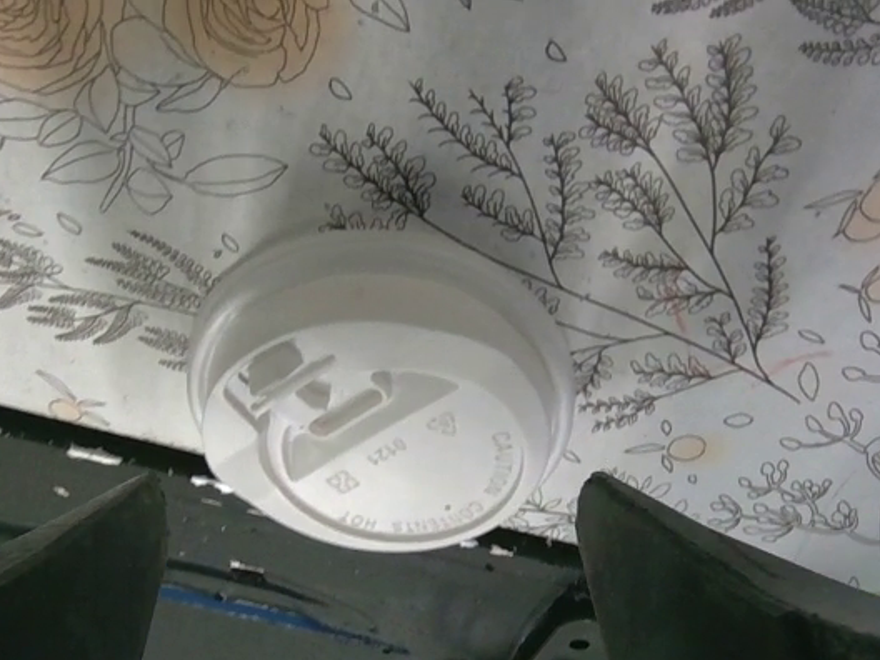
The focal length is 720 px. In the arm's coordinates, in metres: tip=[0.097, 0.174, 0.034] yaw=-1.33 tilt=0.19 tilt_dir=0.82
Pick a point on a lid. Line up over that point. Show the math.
Lid: pixel (380, 385)
Going straight down, the gripper lands at: (379, 436)
Gap right in the image ≈ 0.000 m
Gap up in the image ≈ 0.013 m
Image right, in the arm's axes = (cos(yaw), sin(yaw)) = (cos(-1.33), sin(-1.33)) = (0.238, -0.971)
Image up, in the arm's axes = (-sin(yaw), cos(yaw)) = (0.971, 0.238)
Move = gap right × image right + gap up × image up = 0.000 × (0.238, -0.971) + 0.013 × (0.971, 0.238) = (0.013, 0.003) m
New position = tip + move = (0.097, 0.174) + (0.013, 0.003) = (0.110, 0.177) m
Length of the move = √(0.013² + 0.003²) = 0.013 m
Lined up before moving (within 0.02 m)? 0.013 < 0.02, so yes
